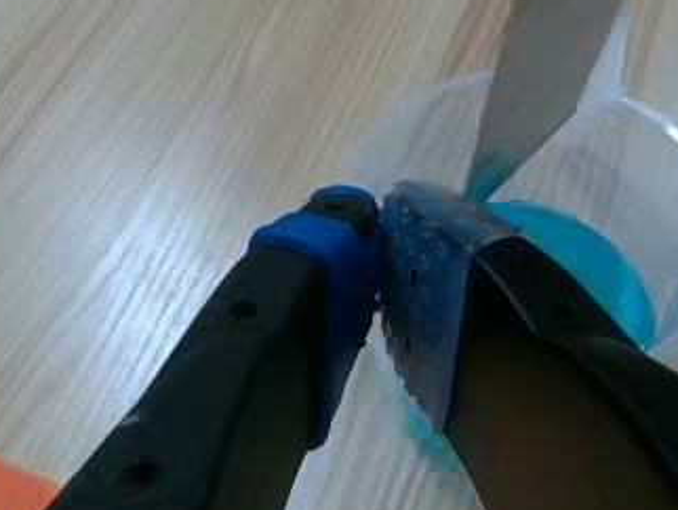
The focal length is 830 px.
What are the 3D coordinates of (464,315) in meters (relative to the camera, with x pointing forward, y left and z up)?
(0.097, -0.014, -0.007)

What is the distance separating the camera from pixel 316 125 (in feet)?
1.094

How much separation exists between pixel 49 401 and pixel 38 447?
0.052 ft

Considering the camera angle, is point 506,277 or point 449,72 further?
point 449,72

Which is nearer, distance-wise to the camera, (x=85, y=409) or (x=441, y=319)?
(x=441, y=319)

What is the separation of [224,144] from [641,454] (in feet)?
0.923

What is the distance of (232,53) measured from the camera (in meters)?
0.361

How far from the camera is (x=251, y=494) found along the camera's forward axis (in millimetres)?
76

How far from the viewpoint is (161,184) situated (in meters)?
0.326

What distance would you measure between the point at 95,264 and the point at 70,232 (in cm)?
2.0

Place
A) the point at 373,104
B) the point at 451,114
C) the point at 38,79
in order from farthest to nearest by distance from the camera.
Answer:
the point at 38,79
the point at 373,104
the point at 451,114

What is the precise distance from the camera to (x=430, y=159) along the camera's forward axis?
238 mm

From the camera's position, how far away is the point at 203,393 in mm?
73

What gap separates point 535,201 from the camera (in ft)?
0.870

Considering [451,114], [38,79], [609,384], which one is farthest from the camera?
[38,79]

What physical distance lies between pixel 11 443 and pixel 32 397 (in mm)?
16

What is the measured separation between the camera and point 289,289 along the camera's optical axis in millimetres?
90

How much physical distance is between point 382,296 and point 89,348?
0.192m

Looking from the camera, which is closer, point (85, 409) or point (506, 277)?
point (506, 277)

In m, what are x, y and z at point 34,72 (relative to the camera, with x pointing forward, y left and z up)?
(0.369, 0.139, 0.083)

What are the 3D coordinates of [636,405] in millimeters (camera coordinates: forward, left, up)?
(70, -25, -12)

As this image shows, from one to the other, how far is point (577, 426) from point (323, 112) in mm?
272

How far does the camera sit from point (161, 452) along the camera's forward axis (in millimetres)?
66
